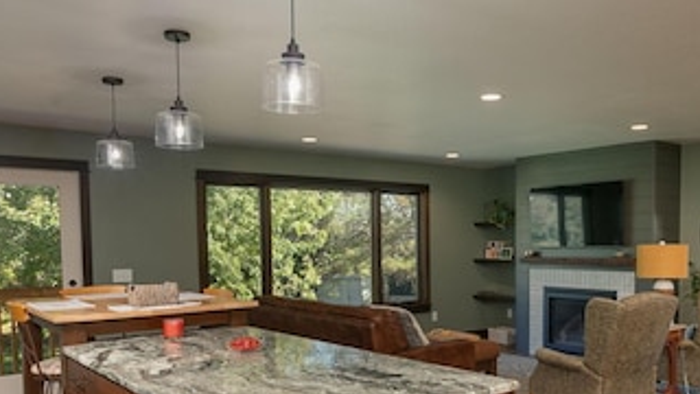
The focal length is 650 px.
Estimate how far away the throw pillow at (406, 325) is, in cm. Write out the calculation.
Edges: (384, 305), (425, 346)
True size ~ 37.8 cm
Size in the image = sqrt((425 - 384)**2 + (346 - 305)**2) = 58 px
Distance from the camera = focal length * true size / size in the image = 650 * 37.8 / 58 = 423.6 cm
